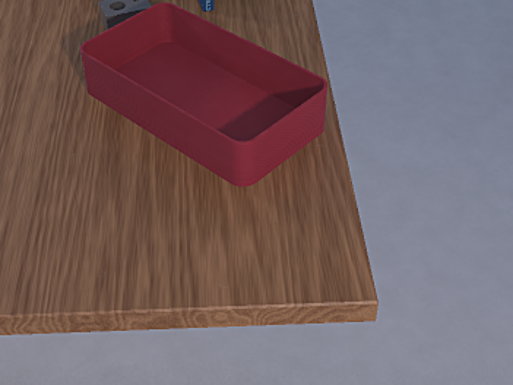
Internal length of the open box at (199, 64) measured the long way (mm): 267
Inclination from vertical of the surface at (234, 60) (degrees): 0
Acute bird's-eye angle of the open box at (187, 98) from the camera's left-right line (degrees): 42
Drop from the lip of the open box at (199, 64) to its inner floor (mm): 57
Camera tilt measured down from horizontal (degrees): 44
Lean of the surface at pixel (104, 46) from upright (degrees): 0
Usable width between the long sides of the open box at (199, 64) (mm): 142
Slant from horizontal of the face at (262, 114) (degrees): 0
